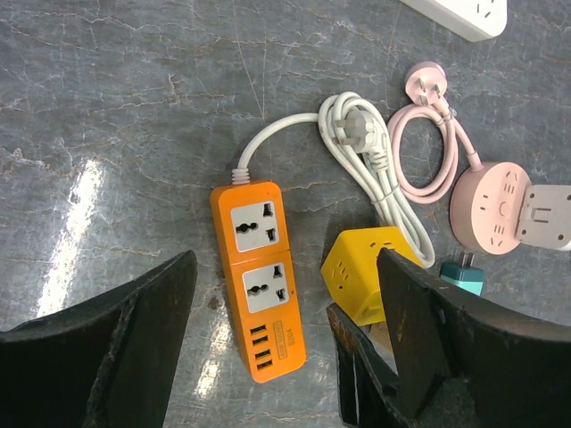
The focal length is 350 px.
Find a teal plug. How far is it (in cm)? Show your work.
Pixel: (460, 274)
Edge pixels: (446, 262), (484, 279)
Size in pixels = √((484 − 446)² + (279 − 262)²) = 42 px
Actual size ≈ 4.2 cm
Distance = focal length × actual size ÷ size in pixels = 350 × 4.2 ÷ 42 = 35.0 cm
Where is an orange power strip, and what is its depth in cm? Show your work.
Pixel: (248, 214)
Edge pixels: (243, 185), (274, 378)
Size in pixels = √((274 − 243)² + (378 − 185)²) = 195 px
Actual size ≈ 15.8 cm
Distance = focal length × actual size ÷ size in pixels = 350 × 15.8 ÷ 195 = 28.4 cm
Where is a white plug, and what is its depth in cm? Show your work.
Pixel: (544, 226)
Edge pixels: (543, 185), (543, 247)
Size in pixels = 247 − 185 = 62 px
Actual size ≈ 6.5 cm
Distance = focal length × actual size ÷ size in pixels = 350 × 6.5 ÷ 62 = 36.7 cm
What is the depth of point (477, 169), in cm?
36.5
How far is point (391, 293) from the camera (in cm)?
13.0
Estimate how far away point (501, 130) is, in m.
0.40
